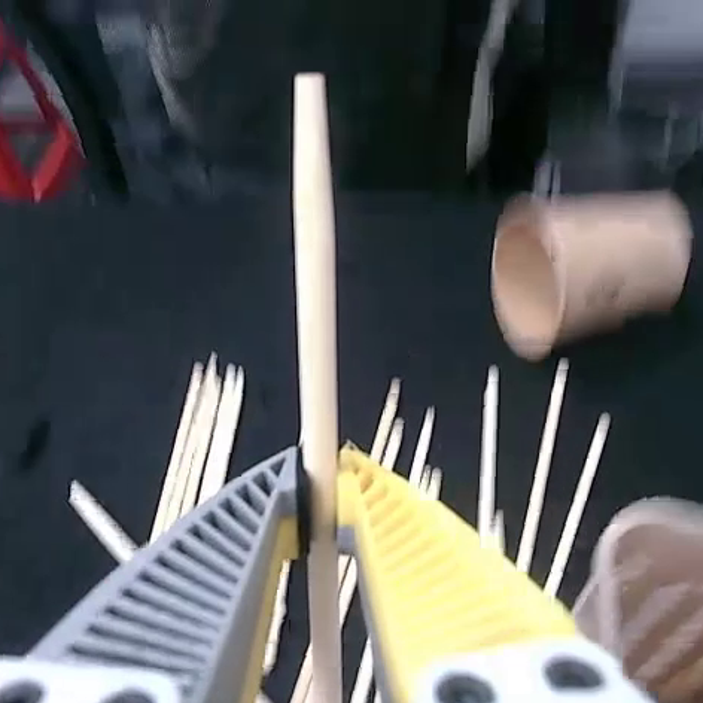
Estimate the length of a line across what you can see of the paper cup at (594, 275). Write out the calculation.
Physical size: about 10.6 cm
Endpoints: (490, 279), (686, 272)
Size in the image = sqrt((686 - 490)^2 + (279 - 272)^2) = 196 px
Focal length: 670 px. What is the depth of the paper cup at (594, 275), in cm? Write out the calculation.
Distance from the camera = focal length * physical size / size in the image = 670 * 10.6 / 196 = 36.2 cm
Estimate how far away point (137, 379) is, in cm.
45.1
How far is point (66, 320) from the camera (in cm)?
50.0
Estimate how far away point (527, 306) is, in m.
0.397
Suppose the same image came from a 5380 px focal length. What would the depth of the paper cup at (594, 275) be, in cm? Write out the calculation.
Distance from the camera = focal length * physical size / size in the image = 5380 * 10.6 / 196 = 291.0 cm
